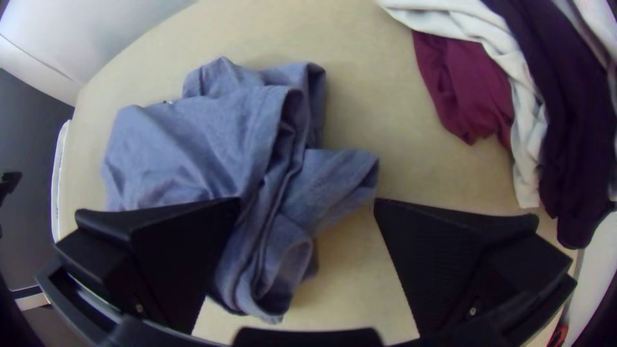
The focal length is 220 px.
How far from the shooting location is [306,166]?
107 mm

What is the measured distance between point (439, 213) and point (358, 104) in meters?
0.120

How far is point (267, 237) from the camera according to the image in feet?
0.305

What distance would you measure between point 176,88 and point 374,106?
23.3 cm

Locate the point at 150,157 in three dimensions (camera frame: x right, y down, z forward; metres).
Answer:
(-0.116, 0.007, 0.131)

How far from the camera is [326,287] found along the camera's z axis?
13.9 centimetres

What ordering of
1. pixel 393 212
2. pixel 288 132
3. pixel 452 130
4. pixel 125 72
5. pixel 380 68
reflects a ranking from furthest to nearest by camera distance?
pixel 125 72
pixel 380 68
pixel 452 130
pixel 288 132
pixel 393 212

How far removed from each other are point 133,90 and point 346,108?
13.74 inches

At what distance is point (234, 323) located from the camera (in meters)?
0.146

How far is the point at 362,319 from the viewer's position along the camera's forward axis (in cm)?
12.5

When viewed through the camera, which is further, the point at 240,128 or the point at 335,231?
the point at 335,231

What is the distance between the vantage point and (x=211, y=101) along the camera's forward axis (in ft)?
0.430

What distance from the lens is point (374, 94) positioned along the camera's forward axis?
0.166 meters

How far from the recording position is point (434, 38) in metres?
0.146

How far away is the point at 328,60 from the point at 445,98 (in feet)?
0.338

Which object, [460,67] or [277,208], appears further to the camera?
[460,67]

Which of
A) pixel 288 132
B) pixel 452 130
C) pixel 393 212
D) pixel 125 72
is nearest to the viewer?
pixel 393 212

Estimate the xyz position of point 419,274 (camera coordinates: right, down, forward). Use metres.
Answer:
(0.041, 0.047, 0.064)

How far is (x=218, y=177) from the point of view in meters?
0.110

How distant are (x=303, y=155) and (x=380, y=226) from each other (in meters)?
0.053

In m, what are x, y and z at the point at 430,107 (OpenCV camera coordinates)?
(0.094, -0.031, 0.151)

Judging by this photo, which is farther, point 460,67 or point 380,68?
point 380,68

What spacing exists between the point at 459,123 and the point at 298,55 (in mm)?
149
